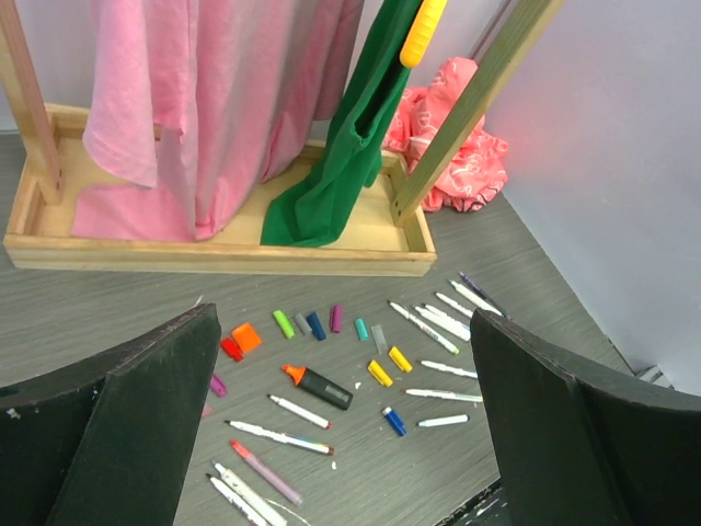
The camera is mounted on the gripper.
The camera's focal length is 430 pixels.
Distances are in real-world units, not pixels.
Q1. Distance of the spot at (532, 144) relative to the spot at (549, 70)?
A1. 0.143 meters

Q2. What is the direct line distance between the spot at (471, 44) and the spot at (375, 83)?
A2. 0.670 meters

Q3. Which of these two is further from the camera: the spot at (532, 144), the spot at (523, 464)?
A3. the spot at (532, 144)

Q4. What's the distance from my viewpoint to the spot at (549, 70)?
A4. 0.834 meters

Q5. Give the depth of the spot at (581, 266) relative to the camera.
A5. 0.867 meters

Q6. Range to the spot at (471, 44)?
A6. 0.926 meters

